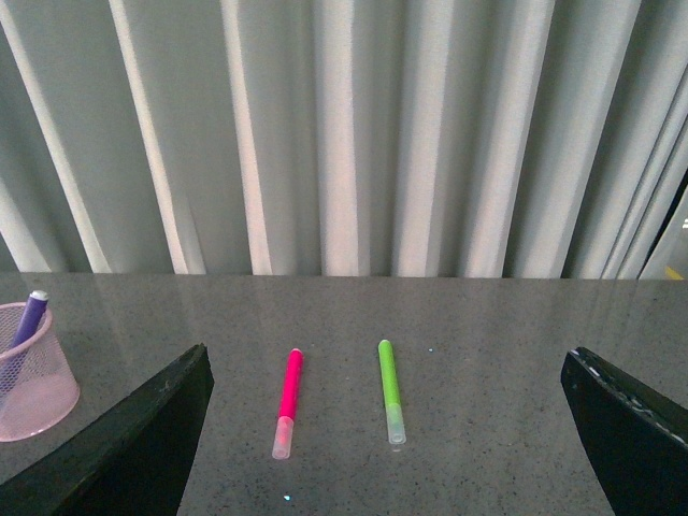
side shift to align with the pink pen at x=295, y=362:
left: 6.4 cm
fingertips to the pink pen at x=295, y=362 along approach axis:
28.0 cm
